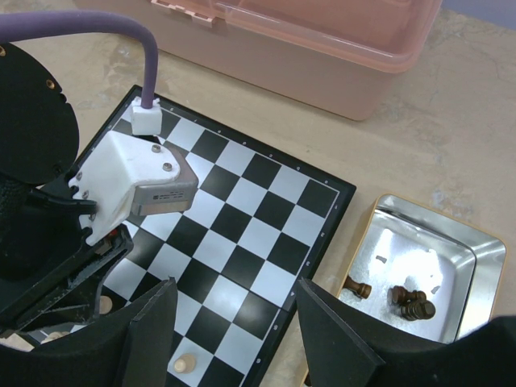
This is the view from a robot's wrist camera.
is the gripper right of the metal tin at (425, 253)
no
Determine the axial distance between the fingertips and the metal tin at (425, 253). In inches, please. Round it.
approx. 5in
